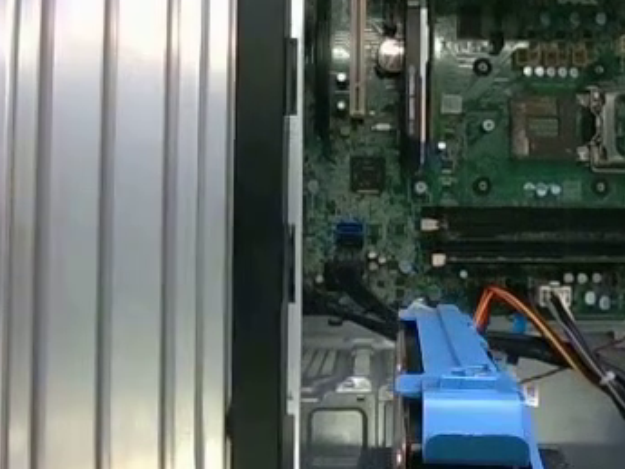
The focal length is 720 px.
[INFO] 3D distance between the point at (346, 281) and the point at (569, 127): 17.2 cm.
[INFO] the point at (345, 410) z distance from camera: 45.7 cm.
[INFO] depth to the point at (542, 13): 42.9 cm.
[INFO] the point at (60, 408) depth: 47.1 cm.
